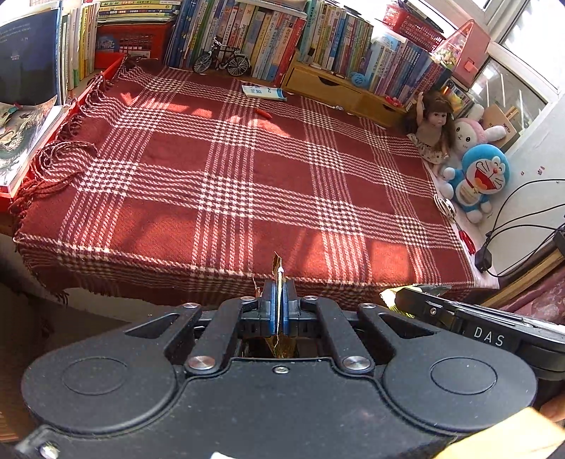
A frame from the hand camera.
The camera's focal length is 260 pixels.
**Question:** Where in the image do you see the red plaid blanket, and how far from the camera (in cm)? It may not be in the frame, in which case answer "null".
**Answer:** (x=247, y=170), 46.8 cm

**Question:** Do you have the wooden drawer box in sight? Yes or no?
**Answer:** yes

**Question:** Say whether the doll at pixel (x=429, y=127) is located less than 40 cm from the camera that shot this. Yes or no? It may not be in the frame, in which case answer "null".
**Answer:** no

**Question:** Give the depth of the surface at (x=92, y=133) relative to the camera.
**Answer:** approximately 36.4 cm

